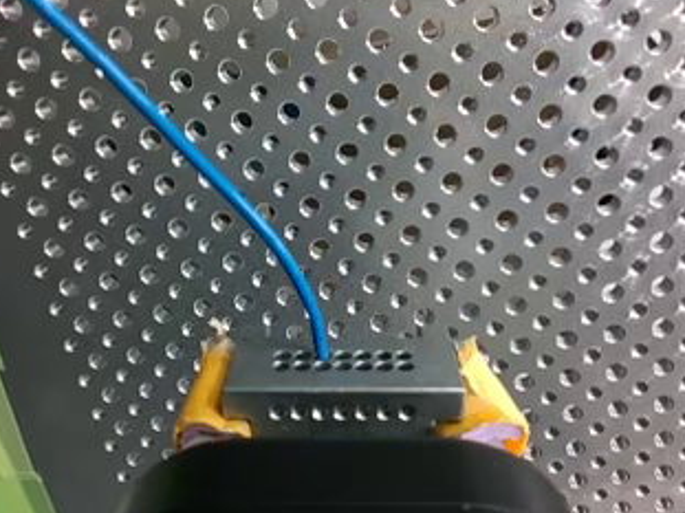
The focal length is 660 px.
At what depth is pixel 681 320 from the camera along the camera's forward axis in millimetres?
290

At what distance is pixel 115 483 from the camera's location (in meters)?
0.352

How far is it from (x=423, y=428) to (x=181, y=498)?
0.047 m

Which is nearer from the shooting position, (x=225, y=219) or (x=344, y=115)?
(x=344, y=115)

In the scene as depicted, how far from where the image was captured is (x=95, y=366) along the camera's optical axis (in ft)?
1.067

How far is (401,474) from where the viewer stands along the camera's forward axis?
8.0cm

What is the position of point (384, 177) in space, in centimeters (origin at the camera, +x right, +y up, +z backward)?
(1.7, 3.3, -27.6)

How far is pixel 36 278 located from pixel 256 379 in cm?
23.4

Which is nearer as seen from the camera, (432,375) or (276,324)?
(432,375)

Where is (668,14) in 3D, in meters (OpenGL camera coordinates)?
(0.118, 0.088, -0.246)

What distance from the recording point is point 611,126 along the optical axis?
0.262 meters

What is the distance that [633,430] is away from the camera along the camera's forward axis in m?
0.313

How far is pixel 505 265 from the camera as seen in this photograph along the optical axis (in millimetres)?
290

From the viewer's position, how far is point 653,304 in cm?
28.9

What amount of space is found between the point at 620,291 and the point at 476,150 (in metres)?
0.089

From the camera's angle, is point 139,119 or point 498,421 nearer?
point 498,421

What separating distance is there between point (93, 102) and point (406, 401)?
219 millimetres

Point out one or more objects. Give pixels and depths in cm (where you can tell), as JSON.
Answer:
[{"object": "blue cable", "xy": [232, 194]}, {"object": "connector", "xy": [344, 386], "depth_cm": 11.0}]
